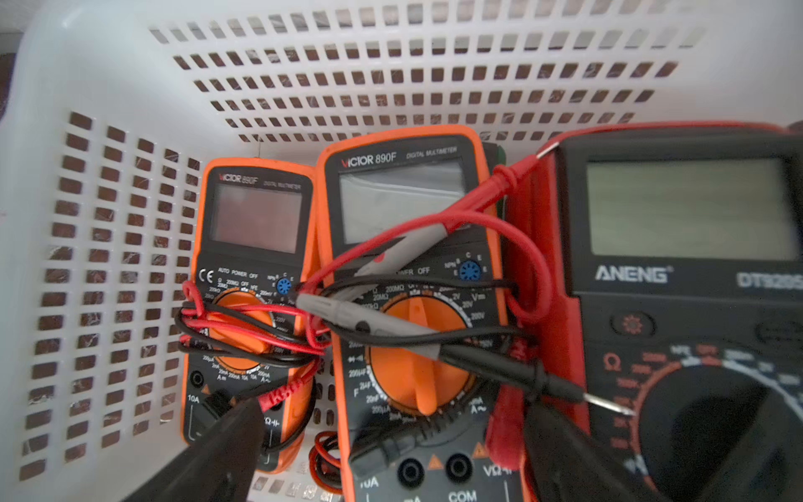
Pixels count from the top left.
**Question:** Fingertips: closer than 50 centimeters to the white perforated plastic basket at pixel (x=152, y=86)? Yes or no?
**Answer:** yes

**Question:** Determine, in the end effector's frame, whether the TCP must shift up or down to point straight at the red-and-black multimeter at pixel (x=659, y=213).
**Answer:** up

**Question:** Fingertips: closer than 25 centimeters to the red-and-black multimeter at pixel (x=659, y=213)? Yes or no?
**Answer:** yes

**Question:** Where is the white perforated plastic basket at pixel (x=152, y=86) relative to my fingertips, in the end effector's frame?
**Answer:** left by 13.5 centimeters / up by 9.5 centimeters / forward by 11.5 centimeters

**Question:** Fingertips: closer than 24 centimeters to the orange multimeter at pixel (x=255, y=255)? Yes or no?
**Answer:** yes

